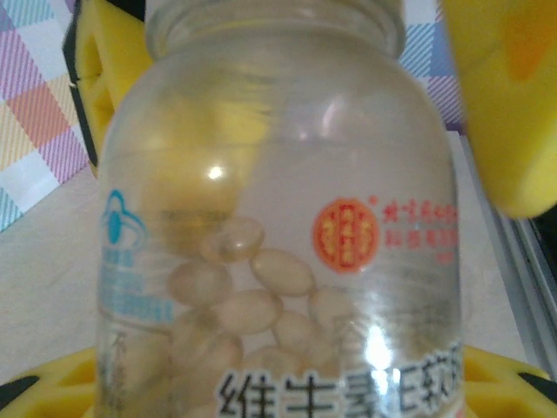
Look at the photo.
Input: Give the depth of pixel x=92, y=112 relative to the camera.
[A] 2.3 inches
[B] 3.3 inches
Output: [B] 3.3 inches
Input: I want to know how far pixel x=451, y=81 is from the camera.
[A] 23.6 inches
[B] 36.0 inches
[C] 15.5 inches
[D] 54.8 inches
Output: [A] 23.6 inches
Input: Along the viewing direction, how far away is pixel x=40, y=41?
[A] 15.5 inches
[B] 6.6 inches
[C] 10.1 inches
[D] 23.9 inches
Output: [D] 23.9 inches
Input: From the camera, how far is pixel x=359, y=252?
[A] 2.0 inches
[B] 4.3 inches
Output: [A] 2.0 inches
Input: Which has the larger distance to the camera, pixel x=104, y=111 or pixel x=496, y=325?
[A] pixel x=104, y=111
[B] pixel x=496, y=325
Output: [B] pixel x=496, y=325
